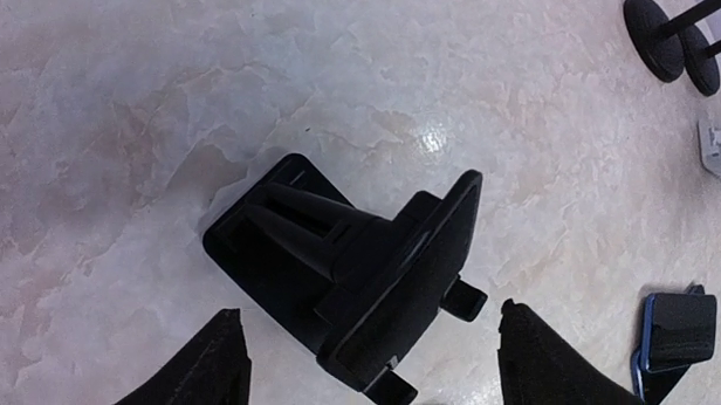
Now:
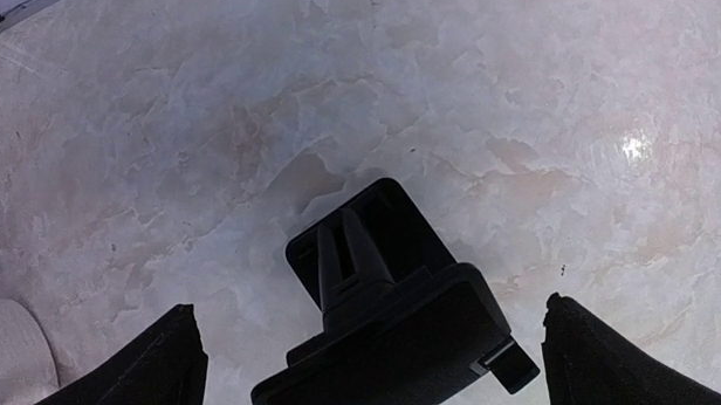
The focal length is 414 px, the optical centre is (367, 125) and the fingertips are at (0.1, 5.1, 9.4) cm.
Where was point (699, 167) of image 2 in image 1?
[546, 121]
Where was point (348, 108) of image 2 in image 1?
[238, 95]
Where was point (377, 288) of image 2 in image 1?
[379, 224]
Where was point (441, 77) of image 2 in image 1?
[322, 60]
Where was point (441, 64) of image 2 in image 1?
[321, 49]
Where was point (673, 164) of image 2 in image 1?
[525, 120]
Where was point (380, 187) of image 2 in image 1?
[295, 160]
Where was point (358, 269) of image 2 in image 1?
[336, 219]
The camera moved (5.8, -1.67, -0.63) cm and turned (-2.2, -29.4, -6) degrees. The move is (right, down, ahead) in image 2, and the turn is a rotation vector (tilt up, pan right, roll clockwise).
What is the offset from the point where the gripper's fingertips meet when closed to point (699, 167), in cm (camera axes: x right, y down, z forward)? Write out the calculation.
In image 1: (546, 121)
Lens distortion: too large to triangulate
Estimated depth: about 19.4 cm
Right of the camera: about 20.2 cm
Down from the camera: about 2.6 cm
Offset = (right, down, depth) - fingertips = (20.2, 2.6, 19.4) - (0.1, 5.1, 9.4) = (20.1, -2.5, 10.0) cm
If I closed now, would that point be between the fingertips? no
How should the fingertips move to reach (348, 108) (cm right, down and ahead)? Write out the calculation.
In image 1: (238, 95)
Lens distortion: small
Without the rotation = (238, 95) rotated by (2.2, 29.4, 6) degrees = (460, 78)
Shift in x = 460 - 348 = 112 px
Pixels from centre = 460 - 367 = 93 px
Depth = (focal length * move right - pixels from centre * move ahead) / shift = (414 * 5.8 - 93 * (-0.63)) / 112 = (2401.2 - (-58.59)) / 112 = 2459.79 / 112 = 22.0 cm
Right of the camera = (x - centre x) * depth / focal length = (348 - 367) * 22.0 / 414 = -1.0 cm
Down from the camera = (y - centre y) * depth / focal length = (108 - 125) * 22.0 / 414 = -0.9 cm
Offset = (right, down, depth) - fingertips = (-1.0, -0.9, 22.0) - (0.1, 5.1, 9.4) = (-1.1, -6.0, 12.6) cm
If I closed now, would that point be between the fingertips? no
